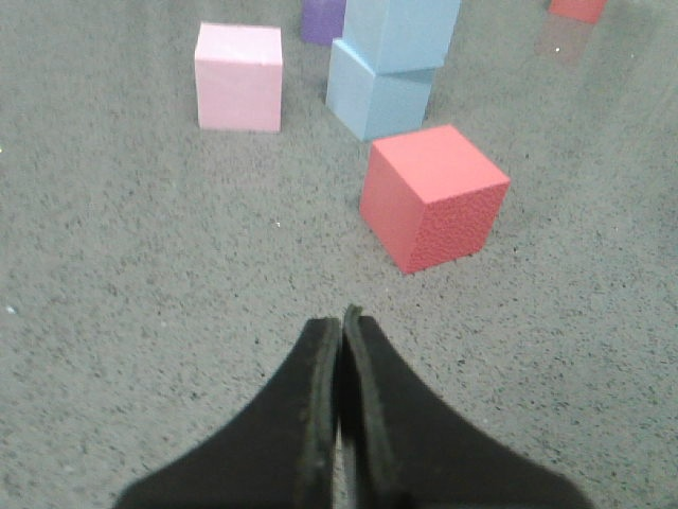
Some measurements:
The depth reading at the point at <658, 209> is 39.5 centimetres.
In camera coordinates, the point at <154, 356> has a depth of 26.2 centimetres.
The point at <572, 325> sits 30.6 centimetres from the camera.
